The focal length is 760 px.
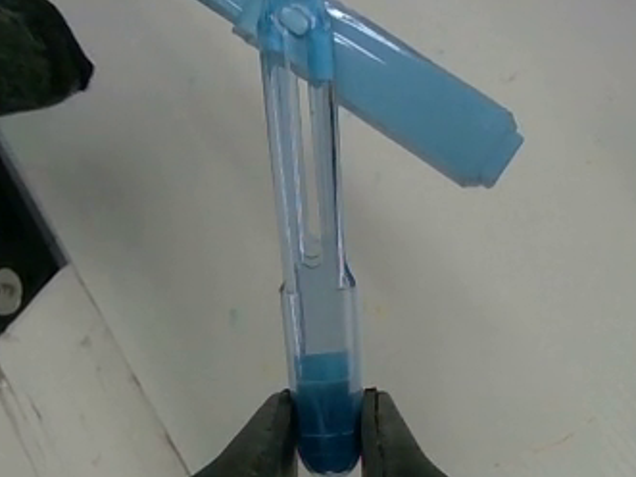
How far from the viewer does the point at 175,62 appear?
0.443 metres

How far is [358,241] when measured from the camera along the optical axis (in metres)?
0.367

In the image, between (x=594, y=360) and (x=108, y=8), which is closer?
(x=594, y=360)

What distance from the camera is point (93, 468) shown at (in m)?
0.438

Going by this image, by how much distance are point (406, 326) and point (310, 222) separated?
22.8 cm

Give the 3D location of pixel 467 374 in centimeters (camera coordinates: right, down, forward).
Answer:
(6.7, 6.0, 33.1)

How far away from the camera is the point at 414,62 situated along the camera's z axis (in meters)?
0.120

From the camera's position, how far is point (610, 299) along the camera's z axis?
304mm

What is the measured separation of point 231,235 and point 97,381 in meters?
0.125

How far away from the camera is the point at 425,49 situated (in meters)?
0.364

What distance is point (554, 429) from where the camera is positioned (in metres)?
0.308

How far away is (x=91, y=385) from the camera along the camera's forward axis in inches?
17.60

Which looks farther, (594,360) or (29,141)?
(29,141)

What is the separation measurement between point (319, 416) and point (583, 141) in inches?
9.03

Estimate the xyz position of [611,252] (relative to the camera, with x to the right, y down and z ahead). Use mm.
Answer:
(121, 6, 307)

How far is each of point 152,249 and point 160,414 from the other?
9.2 cm

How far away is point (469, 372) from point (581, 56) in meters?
0.144

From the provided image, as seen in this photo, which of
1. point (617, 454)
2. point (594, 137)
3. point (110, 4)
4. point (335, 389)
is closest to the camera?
point (335, 389)

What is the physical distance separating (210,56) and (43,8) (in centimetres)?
33.8

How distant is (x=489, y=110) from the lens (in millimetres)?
122

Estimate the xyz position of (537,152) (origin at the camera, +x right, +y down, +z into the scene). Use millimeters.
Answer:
(95, -37, 329)

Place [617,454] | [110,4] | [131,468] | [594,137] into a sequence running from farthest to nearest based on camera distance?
[110,4]
[131,468]
[594,137]
[617,454]
